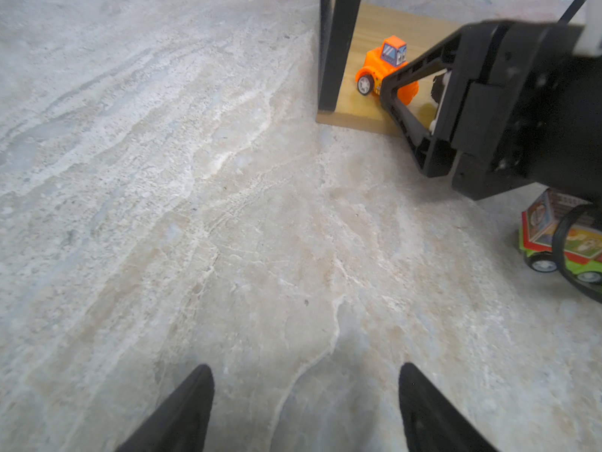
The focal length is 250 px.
how far till the fingertips are even with the orange car at [382, 64]
[mm] Format: JSON
Answer: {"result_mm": 154}
Which direction, left or right, aligns the end effector with the pink-green car at [591, 254]? Format: JSON
Answer: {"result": "right"}
vertical offset of the pink-green car at [591, 254] from the tool axis in the tool frame (mm)? Format: JSON Use signs: + is down.
Answer: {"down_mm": -20}
lateral offset of the orange car at [382, 64] from the gripper fingers (mm)? Format: JSON Count right as positive.
Answer: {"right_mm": 58}
find the forward offset of the pink-green car at [591, 254] from the fingertips along the gripper's pointing direction
[mm] Format: JSON
Answer: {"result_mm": 47}
